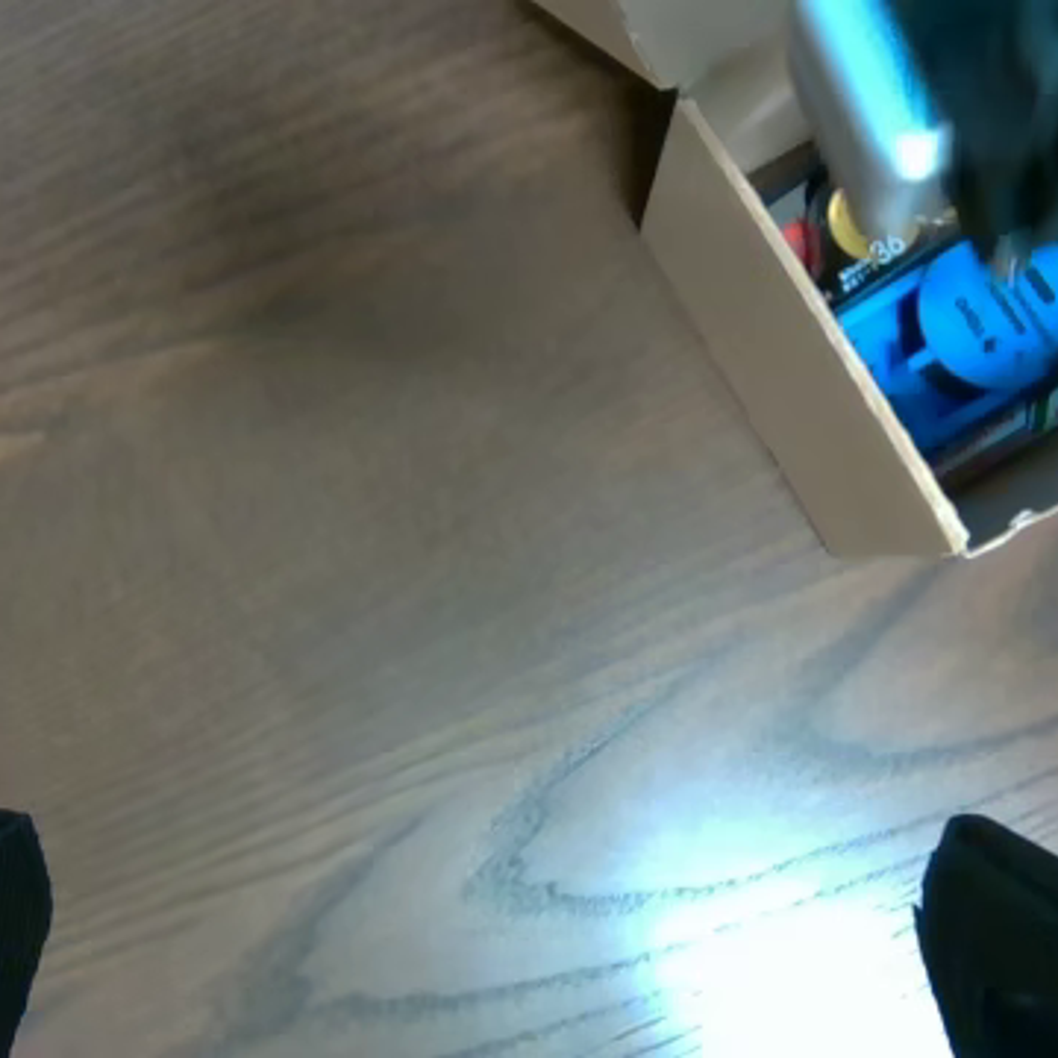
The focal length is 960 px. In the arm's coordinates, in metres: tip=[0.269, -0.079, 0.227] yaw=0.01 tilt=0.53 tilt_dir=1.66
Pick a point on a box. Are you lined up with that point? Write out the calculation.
Box: pixel (927, 524)
Where the gripper would land: (504, 680)
Error right in the picture: about 0.103 m
Error up in the picture: about 0.046 m
Picture right, in the arm's axes = (cos(yaw), sin(yaw)) = (cos(0.01), sin(0.01)) = (1.000, 0.010)
Picture up, in the arm's axes = (-sin(yaw), cos(yaw)) = (-0.010, 1.000)
Move = error right * picture right + error up * picture up = 0.103 * (1.000, 0.010) + 0.046 * (-0.010, 1.000) = (0.103, 0.047) m
Target = tip + move = (0.269, -0.079) + (0.103, 0.047) = (0.372, -0.032) m
Length of the move = sqrt(0.103^2 + 0.047^2) = 0.113 m
Lined up (within 0.02 m)? 0.113 >= 0.02, so no
